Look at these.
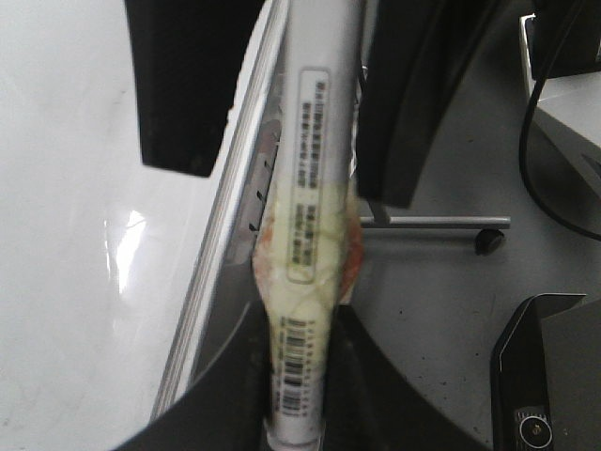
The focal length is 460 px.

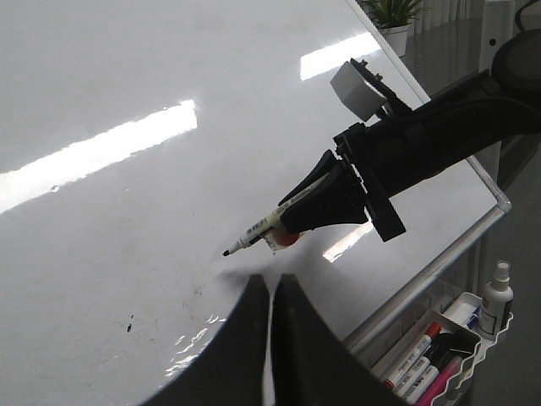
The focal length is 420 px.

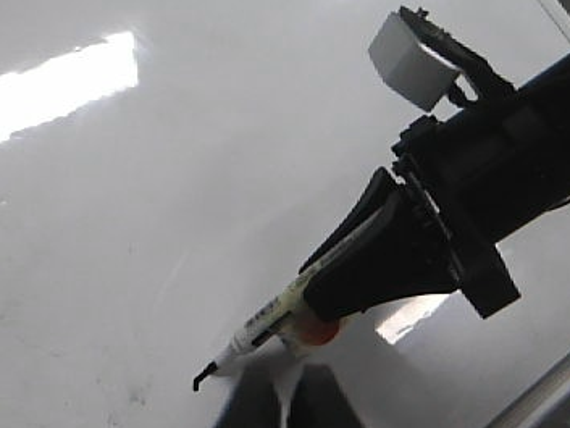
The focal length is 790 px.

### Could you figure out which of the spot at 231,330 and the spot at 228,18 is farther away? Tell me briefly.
My answer is the spot at 228,18.

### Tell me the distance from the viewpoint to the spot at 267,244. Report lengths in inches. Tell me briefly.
17.8 inches from the camera.

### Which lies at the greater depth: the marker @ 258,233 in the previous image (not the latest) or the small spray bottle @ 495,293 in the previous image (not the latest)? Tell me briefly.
The small spray bottle, it's more distant.

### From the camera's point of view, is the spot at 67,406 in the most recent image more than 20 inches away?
No.

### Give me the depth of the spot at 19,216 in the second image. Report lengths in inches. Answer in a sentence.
The camera is 13.7 inches from the spot at 19,216 in the second image.

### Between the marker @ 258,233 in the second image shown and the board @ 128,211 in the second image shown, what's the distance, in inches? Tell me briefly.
Straight line: 4.9 inches.

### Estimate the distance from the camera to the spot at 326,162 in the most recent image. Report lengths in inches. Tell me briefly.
Maybe 19.5 inches.

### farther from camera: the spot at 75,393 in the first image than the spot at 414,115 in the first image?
Yes.

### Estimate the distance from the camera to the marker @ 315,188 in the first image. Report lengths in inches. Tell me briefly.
3.4 inches from the camera.

